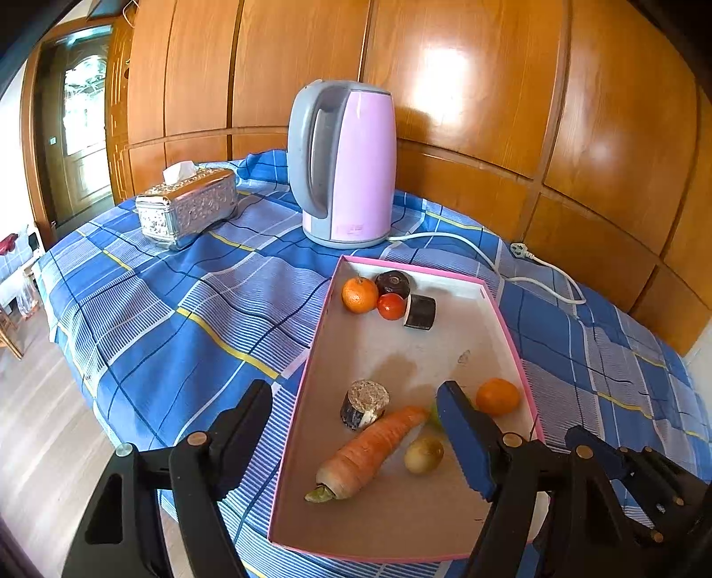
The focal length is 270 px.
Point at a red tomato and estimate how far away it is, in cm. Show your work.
Pixel: (391, 306)
Edges: (377, 306), (405, 306)
Apparent size = 405 - 377 = 28 px
Real size ~ 2.8 cm
Distance = focal length * real size / apparent size = 270 * 2.8 / 28 = 27.0 cm
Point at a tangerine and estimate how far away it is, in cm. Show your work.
Pixel: (359, 291)
Edges: (355, 277), (364, 312)
Apparent size = sqrt((364 - 355)**2 + (312 - 277)**2) = 36 px
Real size ~ 3.7 cm
Distance = focal length * real size / apparent size = 270 * 3.7 / 36 = 27.8 cm
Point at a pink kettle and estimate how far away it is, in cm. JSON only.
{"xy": [342, 123], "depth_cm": 28.0}
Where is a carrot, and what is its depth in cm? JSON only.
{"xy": [357, 462], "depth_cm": 14.2}
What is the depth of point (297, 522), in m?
0.127
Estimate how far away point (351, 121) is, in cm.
28.0
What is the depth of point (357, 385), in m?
0.192
